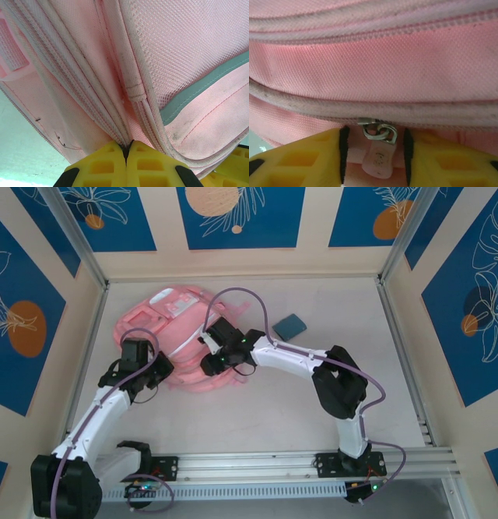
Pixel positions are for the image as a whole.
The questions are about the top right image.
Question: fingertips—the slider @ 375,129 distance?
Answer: 0.016 m

